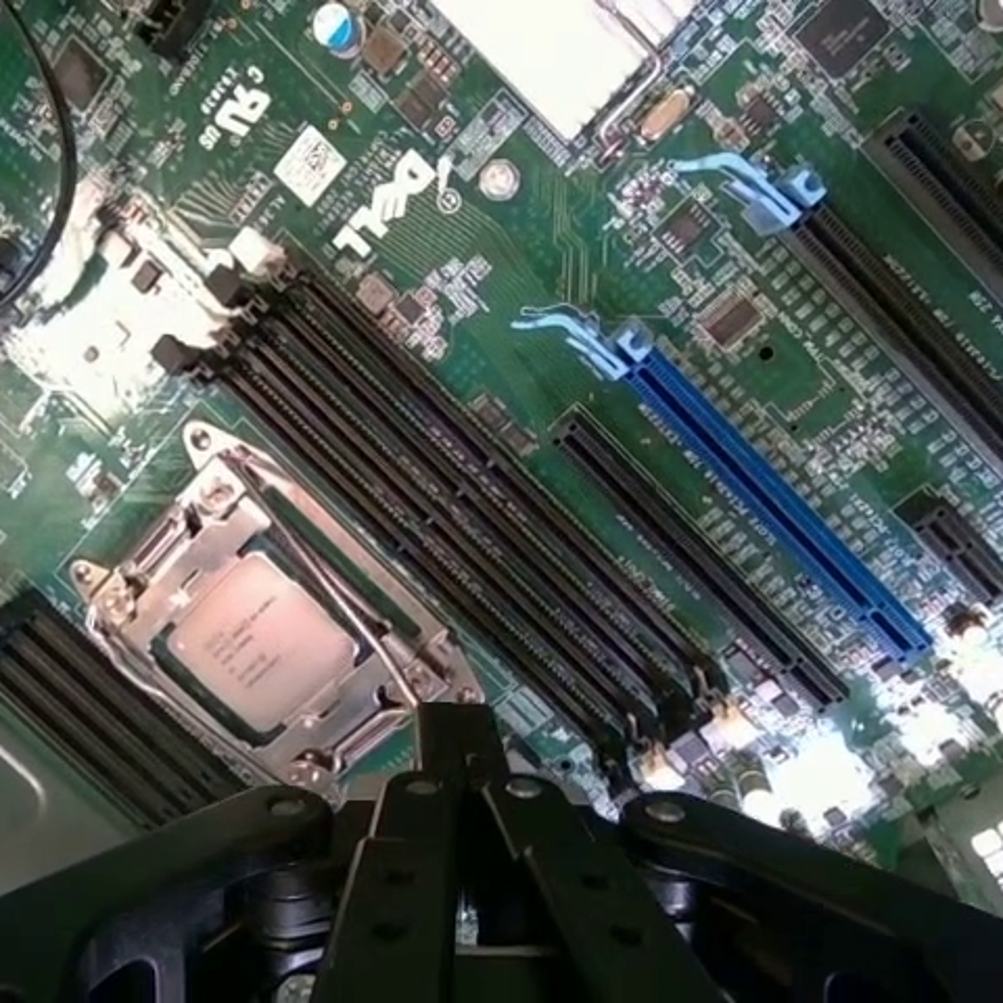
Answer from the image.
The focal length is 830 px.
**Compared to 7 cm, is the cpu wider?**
No.

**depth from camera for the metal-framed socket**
21.9 cm.

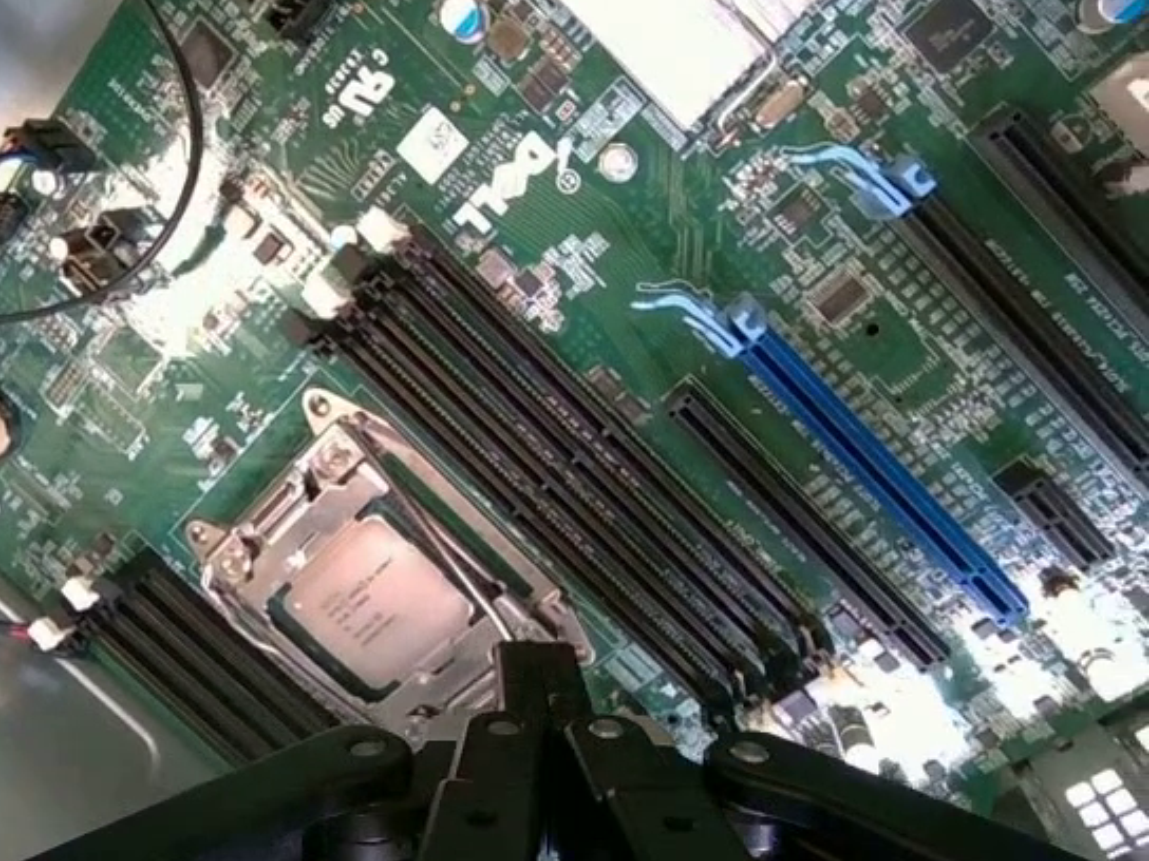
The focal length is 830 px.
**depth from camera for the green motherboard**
18.6 cm.

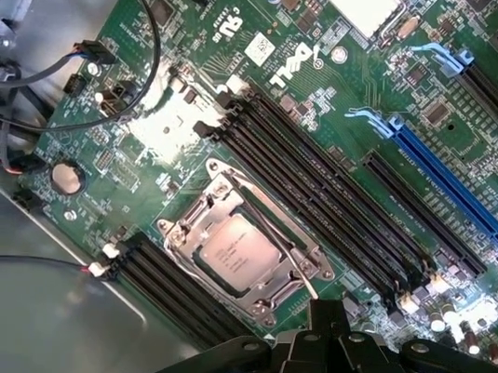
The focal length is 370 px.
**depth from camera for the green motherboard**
19.3 cm.

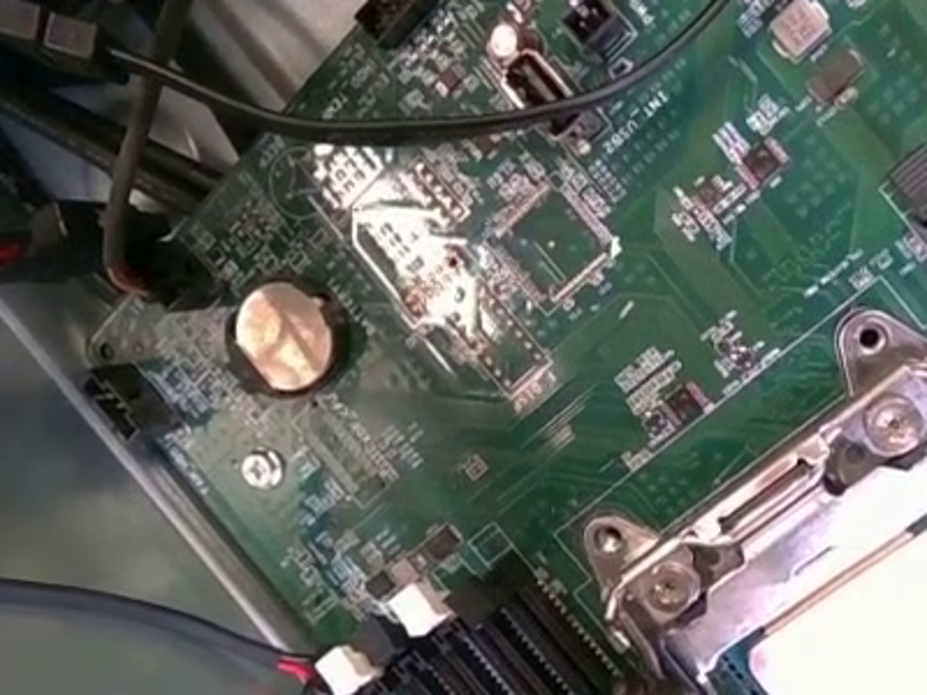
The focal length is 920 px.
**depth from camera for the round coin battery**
16.6 cm.

